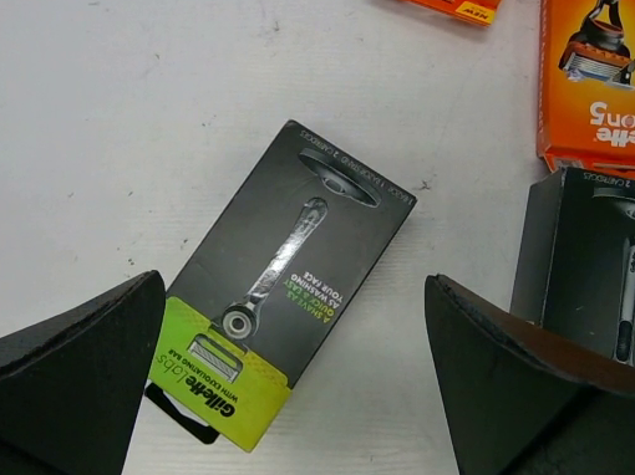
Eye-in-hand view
How far off is the orange pack located at x=618, y=65 from the black-and-lime pack located at x=303, y=233? Answer: About 25.0 cm.
To grasp the black-and-lime pack located at x=303, y=233, what opening width is needed? Answer: About 9.4 cm.
Whats the length of the black-and-lime pack located at x=303, y=233 Answer: About 18.0 cm.
